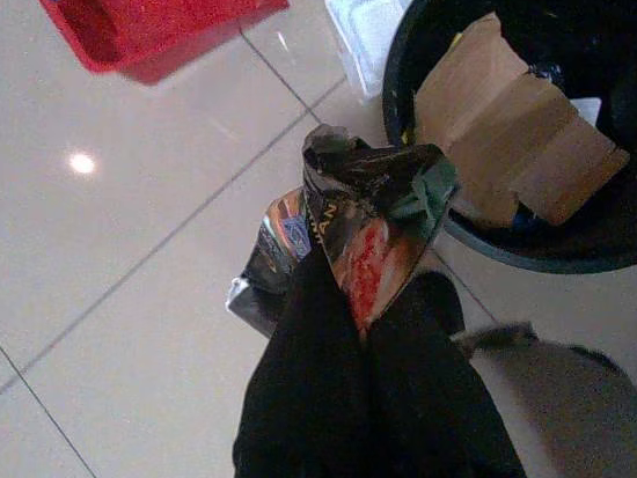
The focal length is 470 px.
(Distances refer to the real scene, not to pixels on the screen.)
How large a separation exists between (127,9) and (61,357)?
47.8cm

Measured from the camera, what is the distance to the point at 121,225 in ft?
2.031

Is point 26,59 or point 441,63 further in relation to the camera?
point 26,59

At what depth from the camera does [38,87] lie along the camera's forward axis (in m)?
0.612

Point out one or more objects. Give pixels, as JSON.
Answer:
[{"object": "crumpled wrapper", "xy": [346, 220]}]

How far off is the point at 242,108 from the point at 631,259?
44.5cm

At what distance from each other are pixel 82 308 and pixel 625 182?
0.660 m

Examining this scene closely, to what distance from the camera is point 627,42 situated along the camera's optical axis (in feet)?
1.463

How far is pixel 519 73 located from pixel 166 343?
51.4 centimetres

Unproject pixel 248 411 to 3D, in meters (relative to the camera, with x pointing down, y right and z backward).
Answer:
(0.022, -0.009, -0.060)

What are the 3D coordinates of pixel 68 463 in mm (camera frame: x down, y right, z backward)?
(304, -337, -624)

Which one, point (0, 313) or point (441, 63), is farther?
point (0, 313)

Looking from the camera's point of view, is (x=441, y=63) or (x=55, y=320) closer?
(x=441, y=63)

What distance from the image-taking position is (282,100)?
1.925 ft

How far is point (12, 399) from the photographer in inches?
24.97

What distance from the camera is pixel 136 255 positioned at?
0.617 meters

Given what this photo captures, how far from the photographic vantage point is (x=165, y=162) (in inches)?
23.96

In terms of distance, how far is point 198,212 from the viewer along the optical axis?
2.000ft
